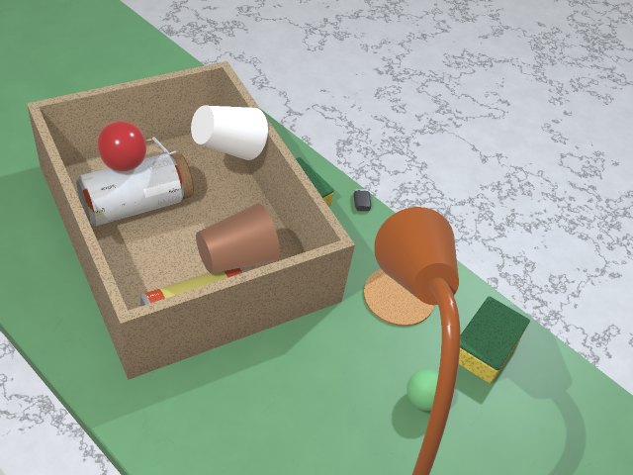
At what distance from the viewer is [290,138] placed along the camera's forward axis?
4.115 feet

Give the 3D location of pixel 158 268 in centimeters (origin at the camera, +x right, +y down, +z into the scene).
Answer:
(-21.5, 4.2, 104.4)

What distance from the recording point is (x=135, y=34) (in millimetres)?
1393

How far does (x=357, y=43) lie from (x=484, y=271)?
44.05 inches

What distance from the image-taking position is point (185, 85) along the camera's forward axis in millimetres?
1153

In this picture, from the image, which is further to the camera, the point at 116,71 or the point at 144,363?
the point at 116,71

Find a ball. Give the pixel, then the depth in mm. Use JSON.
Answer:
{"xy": [422, 388], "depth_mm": 917}

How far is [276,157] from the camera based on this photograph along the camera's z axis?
42.22 inches

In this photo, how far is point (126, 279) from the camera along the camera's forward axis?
1.025 meters

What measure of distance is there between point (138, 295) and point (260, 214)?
0.199 m

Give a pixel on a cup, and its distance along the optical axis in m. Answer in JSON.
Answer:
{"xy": [230, 130], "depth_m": 1.041}

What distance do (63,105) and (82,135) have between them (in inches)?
2.52

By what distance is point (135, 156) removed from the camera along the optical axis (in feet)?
3.354

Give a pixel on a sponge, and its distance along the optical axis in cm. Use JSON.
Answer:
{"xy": [491, 338], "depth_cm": 98.5}

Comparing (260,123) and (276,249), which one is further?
(260,123)

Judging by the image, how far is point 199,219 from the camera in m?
1.111

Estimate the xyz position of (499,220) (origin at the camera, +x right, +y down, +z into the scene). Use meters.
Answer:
(0.561, -0.053, 2.343)

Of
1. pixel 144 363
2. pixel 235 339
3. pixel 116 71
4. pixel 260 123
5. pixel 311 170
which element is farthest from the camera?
pixel 116 71

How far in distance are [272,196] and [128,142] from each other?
9.01 inches

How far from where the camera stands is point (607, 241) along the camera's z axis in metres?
2.334

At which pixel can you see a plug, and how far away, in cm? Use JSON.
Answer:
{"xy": [362, 200], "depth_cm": 116.0}
